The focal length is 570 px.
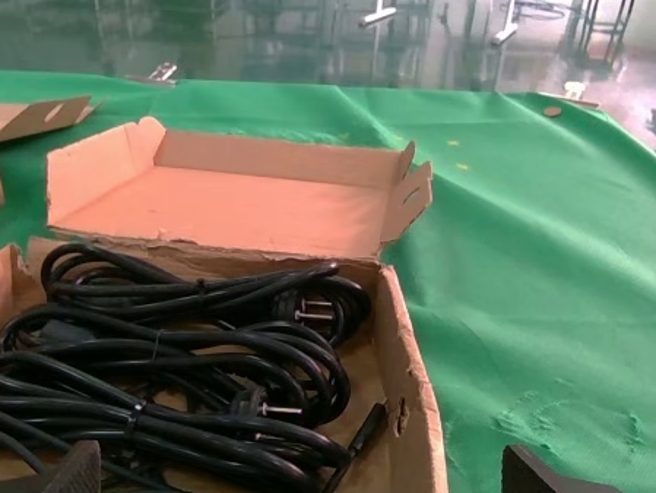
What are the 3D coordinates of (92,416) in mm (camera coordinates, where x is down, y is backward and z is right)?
(78, -259, -109)

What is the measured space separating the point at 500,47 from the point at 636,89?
0.70 meters

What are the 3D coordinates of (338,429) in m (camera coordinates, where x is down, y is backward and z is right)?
(0.090, -0.288, 0.004)

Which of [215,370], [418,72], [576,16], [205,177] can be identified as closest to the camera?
[215,370]

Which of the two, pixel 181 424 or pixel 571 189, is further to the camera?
pixel 571 189

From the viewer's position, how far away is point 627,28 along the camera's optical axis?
3.29 meters

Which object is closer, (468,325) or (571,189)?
(468,325)

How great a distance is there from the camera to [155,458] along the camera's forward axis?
26.0cm

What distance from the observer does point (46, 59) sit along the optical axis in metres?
2.78

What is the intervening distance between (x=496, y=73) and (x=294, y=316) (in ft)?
8.76

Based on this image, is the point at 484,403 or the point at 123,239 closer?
the point at 484,403

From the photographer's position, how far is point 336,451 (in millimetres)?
252

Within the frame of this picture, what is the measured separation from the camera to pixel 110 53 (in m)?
2.86

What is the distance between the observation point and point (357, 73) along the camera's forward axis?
105.32 inches

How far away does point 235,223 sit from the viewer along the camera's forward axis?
42.4cm

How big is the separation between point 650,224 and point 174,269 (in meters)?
0.36

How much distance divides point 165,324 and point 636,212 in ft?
1.25

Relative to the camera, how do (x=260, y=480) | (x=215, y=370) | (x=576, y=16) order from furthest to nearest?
(x=576, y=16)
(x=215, y=370)
(x=260, y=480)

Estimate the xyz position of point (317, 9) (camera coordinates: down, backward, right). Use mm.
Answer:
(-1471, -3498, -66)

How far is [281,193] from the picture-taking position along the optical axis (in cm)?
47.2

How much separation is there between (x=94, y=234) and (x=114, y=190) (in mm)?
97

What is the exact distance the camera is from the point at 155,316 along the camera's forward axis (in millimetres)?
315

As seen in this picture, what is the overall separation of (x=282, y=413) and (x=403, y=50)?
2.90 m
